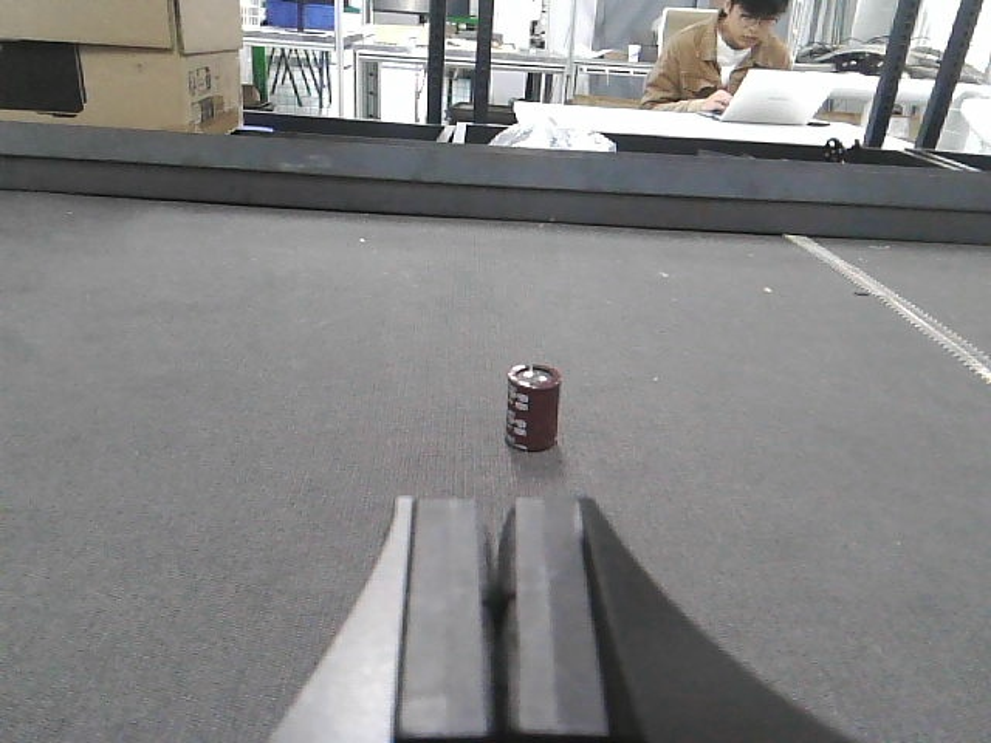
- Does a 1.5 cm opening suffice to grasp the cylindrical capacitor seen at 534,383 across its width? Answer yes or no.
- No.
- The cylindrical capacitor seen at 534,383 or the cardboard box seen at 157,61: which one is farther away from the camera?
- The cardboard box.
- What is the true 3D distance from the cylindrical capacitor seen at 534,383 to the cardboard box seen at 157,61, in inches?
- 27.0 in.
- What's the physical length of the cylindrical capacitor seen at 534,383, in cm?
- 4.9 cm.
